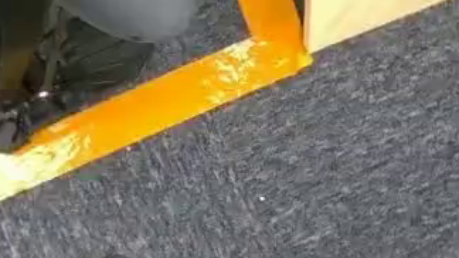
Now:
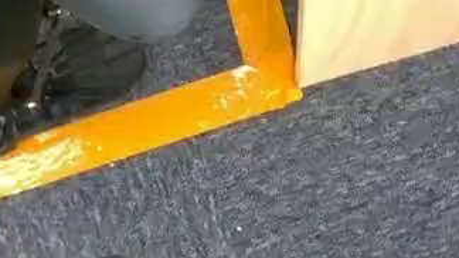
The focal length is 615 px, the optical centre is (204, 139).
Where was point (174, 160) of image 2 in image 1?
[191, 137]
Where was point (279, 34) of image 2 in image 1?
[283, 3]
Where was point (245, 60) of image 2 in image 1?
[252, 31]
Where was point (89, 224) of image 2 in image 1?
[112, 209]
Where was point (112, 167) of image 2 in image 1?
[129, 151]
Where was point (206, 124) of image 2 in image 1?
[219, 98]
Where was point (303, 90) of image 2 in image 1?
[313, 55]
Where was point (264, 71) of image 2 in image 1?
[272, 40]
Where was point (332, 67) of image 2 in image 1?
[339, 30]
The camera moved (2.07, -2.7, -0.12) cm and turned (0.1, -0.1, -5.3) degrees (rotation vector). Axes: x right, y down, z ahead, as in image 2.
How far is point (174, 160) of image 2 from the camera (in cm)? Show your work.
Same point in image 1: (191, 137)
Lens distortion: small
Without the rotation = (191, 137) rotated by (-0.1, 0.1, 5.3) degrees = (192, 137)
Disparity in y = 137 − 160 = -23 px
Pixels from centre = 137 − 139 = -2 px
Depth = (focal length × move down − pixels from centre × move ahead) / disparity = (615 × (-2.7) − (-2) × (-0.12)) / (-23) = (-1660.5 − 0.24) / (-23) = -1660.74 / (-23) = 72.2 cm
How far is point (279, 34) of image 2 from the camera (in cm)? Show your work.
Same point in image 1: (283, 3)
Lens distortion: small
Without the rotation = (283, 3) rotated by (-0.1, 0.1, 5.3) degrees = (296, 12)
Disparity in y = 12 − 34 = -22 px
Pixels from centre = 12 − 139 = -127 px
Depth = (focal length × move down − pixels from centre × move ahead) / disparity = (615 × (-2.7) − (-127) × (-0.12)) / (-22) = (-1660.5 − 15.24) / (-22) = -1675.74 / (-22) = 76.2 cm
